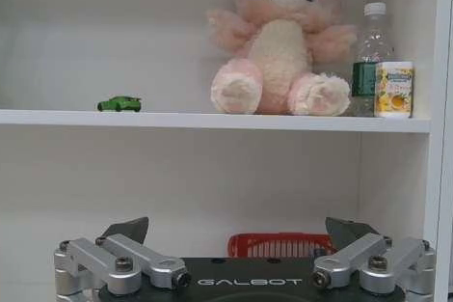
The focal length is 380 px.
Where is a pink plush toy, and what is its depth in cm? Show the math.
Pixel: (284, 30)
Edges: (211, 37), (355, 41)
Size in the image = √((355 - 211)² + (41 - 37)²) = 144 px
True size ≈ 22.9 cm
Depth = focal length × true size / size in the image = 380 × 22.9 / 144 = 60.4 cm
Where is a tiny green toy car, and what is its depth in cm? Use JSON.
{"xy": [117, 103], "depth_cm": 58.4}
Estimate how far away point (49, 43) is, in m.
0.727
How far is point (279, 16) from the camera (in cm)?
61.6
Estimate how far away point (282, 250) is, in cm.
73.6
